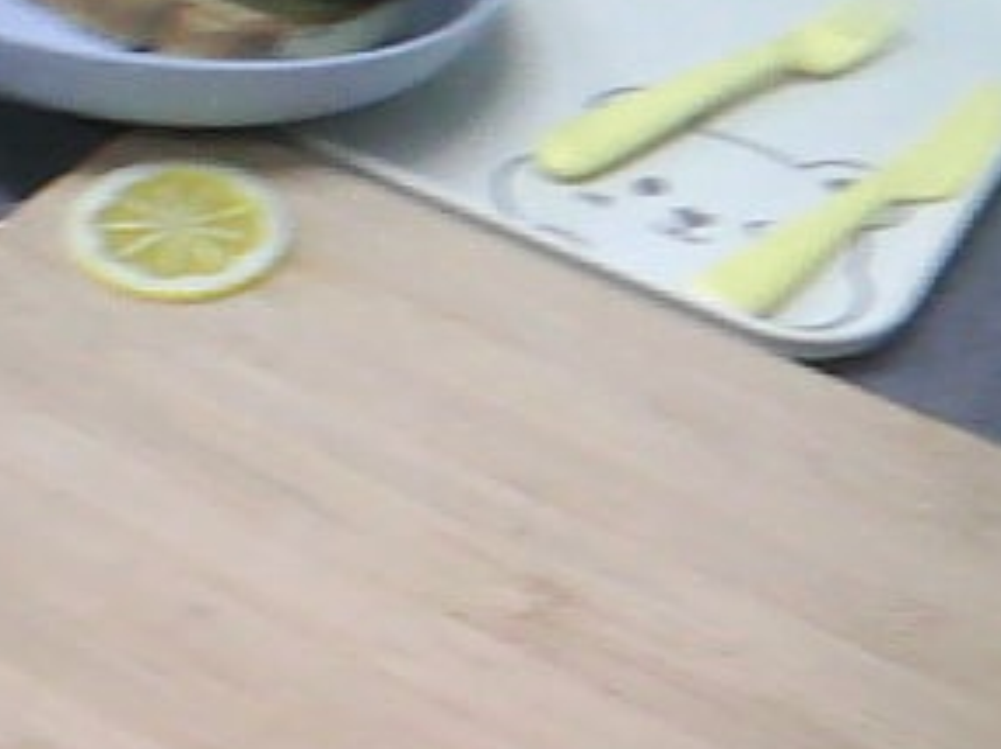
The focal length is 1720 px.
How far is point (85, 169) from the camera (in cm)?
47.9
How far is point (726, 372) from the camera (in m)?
0.444
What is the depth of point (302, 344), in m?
0.437
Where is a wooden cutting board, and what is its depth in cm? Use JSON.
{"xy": [789, 719], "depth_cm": 36.7}
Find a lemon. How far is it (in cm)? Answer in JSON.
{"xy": [159, 229], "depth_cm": 45.9}
